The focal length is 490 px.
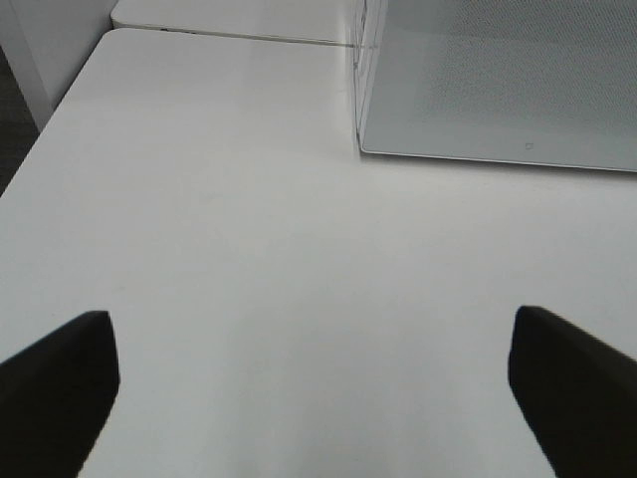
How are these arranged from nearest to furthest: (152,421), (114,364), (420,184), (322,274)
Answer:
(114,364), (152,421), (322,274), (420,184)

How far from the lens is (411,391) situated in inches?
14.37

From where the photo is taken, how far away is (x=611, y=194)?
51.0 cm

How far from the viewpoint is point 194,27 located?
69.5cm

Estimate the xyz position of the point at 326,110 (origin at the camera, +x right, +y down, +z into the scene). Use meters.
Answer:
(0.012, -0.128, 0.586)

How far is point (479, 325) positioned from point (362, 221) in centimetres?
14.0

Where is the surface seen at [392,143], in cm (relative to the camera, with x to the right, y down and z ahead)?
(7.8, -7.5, 50.5)

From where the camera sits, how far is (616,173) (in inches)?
20.91

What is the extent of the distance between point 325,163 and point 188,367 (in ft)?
0.832

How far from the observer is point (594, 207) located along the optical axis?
49.7cm

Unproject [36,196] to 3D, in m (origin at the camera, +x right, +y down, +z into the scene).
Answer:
(-0.268, -0.020, 0.474)

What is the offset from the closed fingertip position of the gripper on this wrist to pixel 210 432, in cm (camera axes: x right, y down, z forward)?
(-7.3, 11.6, 21.8)

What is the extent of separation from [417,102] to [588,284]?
22.2 cm

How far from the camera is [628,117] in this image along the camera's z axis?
470 mm

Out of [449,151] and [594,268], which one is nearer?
[594,268]

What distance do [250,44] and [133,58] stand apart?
0.501 feet

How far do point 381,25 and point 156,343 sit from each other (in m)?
0.315

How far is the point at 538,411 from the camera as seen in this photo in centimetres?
11.0

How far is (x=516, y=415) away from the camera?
14.08 inches

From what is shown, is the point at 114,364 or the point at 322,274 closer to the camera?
the point at 114,364

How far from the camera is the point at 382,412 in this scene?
35.4 cm

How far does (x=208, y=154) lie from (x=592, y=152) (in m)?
0.397

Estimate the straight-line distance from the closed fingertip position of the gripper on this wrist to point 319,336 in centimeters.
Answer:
27.7

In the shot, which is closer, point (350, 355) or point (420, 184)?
point (350, 355)

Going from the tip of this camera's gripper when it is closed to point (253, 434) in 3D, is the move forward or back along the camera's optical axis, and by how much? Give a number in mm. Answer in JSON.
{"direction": "forward", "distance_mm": 219}

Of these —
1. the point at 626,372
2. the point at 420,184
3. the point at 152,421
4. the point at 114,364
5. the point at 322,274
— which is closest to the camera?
the point at 626,372

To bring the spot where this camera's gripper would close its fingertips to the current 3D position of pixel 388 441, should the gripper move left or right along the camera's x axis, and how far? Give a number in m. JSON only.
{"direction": "right", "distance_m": 0.050}
